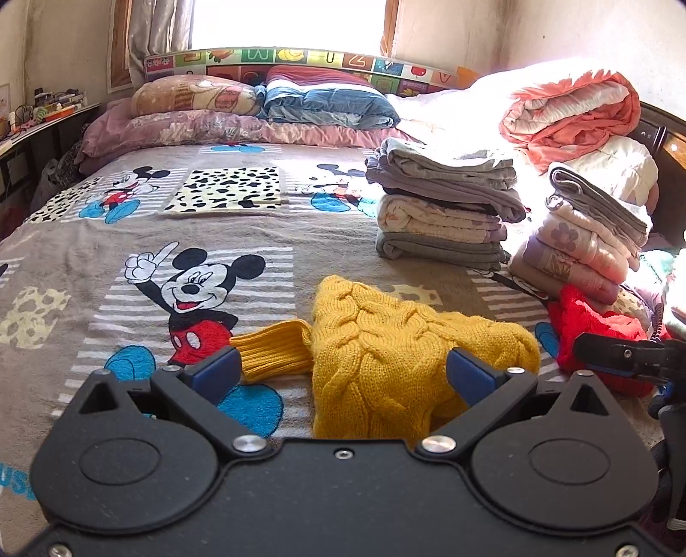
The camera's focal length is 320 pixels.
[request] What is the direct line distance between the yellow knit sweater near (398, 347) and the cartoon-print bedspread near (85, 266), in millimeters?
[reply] About 531 mm, straight-line.
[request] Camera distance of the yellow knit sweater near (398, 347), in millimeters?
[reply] It's 221 mm away.
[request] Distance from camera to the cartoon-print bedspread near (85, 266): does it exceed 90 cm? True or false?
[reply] False
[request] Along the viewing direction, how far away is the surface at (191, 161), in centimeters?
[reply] Close to 88.3 cm.
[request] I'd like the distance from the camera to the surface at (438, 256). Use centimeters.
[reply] The camera is 53.6 cm from the surface at (438, 256).
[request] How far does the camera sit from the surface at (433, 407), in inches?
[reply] 7.8 in.
